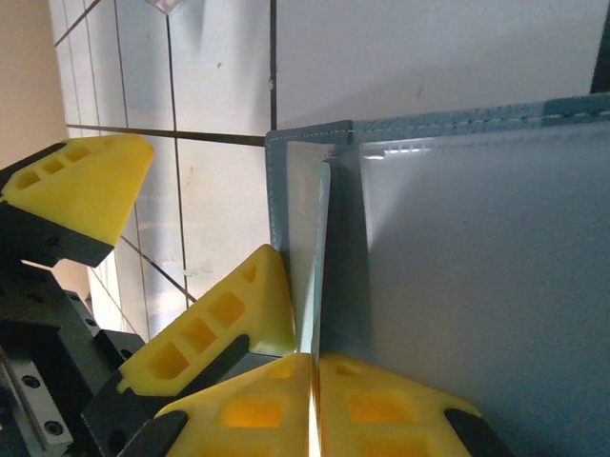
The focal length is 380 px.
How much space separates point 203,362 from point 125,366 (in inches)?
0.94

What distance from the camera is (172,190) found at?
9.22 inches

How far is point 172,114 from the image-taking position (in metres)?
0.216

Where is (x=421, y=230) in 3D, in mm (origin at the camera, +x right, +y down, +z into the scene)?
(26, 0, 83)

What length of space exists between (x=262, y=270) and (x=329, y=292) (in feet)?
0.091

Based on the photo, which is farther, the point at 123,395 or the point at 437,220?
the point at 123,395

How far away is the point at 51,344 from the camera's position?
14.5cm

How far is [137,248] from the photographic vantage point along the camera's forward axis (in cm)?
32.3

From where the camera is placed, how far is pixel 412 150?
0.086 meters

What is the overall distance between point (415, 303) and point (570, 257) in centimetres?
3.4

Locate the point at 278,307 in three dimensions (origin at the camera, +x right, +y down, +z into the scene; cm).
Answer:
(-0.9, 2.5, 12.6)

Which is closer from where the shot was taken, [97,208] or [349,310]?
[349,310]

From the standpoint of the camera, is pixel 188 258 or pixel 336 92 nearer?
pixel 336 92

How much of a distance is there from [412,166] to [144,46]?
21.9 centimetres

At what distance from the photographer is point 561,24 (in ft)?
0.219

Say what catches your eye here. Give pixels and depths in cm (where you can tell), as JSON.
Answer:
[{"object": "teal card", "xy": [319, 257]}, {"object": "holder", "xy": [315, 133], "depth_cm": 11.6}]

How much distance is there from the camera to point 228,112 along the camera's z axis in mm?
165

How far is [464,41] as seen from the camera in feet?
0.264
